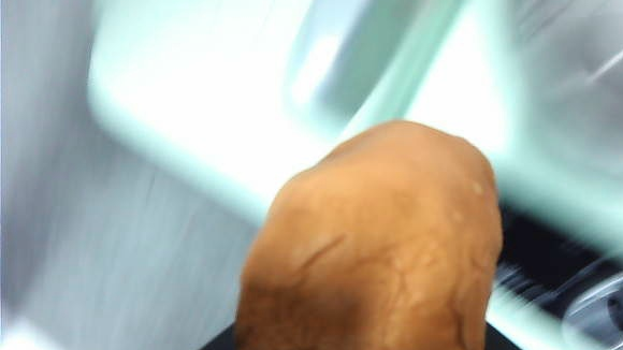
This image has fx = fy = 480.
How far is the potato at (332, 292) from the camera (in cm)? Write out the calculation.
Real size ~ 4.6 cm
Opposite edges: (241, 292), (490, 292)
Size in pixels = 490 - 241 = 249 px
Distance from the camera = focal length * real size / size in pixels = 480 * 4.6 / 249 = 8.9 cm
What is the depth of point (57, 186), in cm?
39.4
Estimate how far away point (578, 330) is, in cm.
22.2
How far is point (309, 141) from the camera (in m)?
0.24
